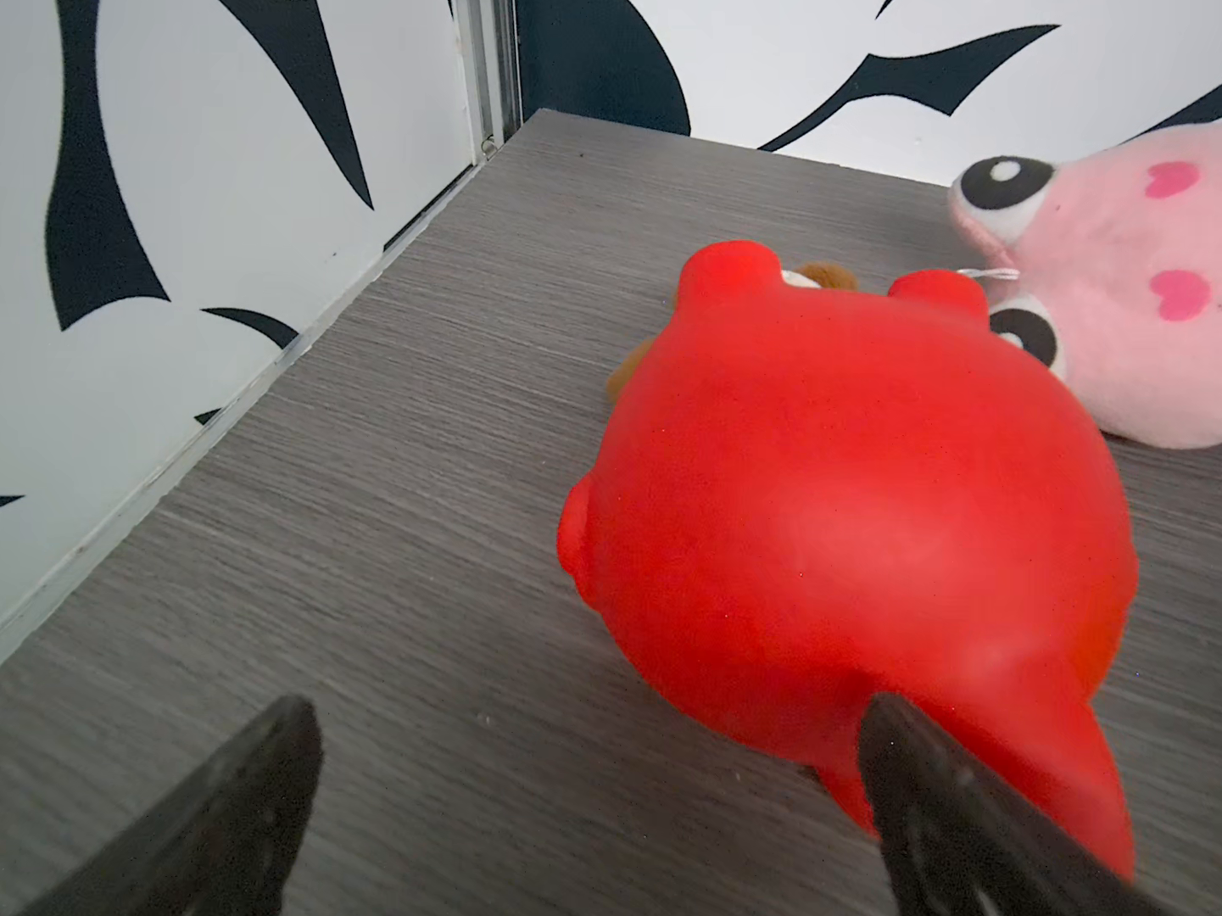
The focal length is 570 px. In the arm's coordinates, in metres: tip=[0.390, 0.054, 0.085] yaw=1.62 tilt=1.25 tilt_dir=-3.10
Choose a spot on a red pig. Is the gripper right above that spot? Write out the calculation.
Red pig: at (847, 508)
Spot straight below the gripper: (571, 825)
Gap right in the image ≈ 0.042 m
Gap up in the image ≈ 0.022 m
Image right, in the arm's axes = (cos(yaw), sin(yaw)) = (cos(1.62), sin(1.62)) = (-0.049, 0.999)
Image up, in the arm's axes = (-sin(yaw), cos(yaw)) = (-0.999, -0.049)
Move = gap right * image right + gap up * image up = 0.042 * (-0.049, 0.999) + 0.022 * (-0.999, -0.049) = (-0.024, 0.041) m
New position = tip + move = (0.390, 0.054) + (-0.024, 0.041) = (0.366, 0.095) m
Length of the move = sqrt((-0.024)^2 + 0.041^2) = 0.048 m
Lined up (within 0.02 m)? 0.048 >= 0.02, so no
